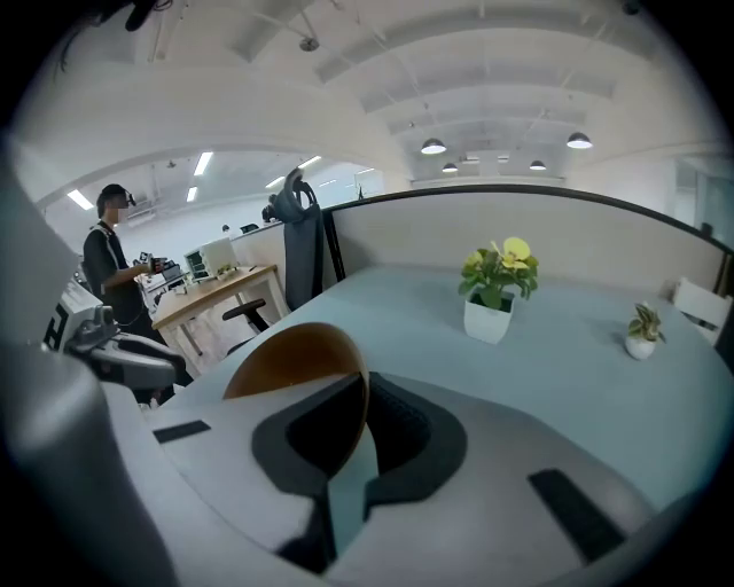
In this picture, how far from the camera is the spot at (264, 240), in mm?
Approx. 1028 millimetres.
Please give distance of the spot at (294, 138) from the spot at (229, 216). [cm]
Approx. 294.4 centimetres.
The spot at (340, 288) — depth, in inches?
Approx. 20.2 inches.
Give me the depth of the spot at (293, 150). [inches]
Approx. 87.5 inches.
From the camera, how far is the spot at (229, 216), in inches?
Approx. 142.9 inches.
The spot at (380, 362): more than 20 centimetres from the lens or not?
Yes.
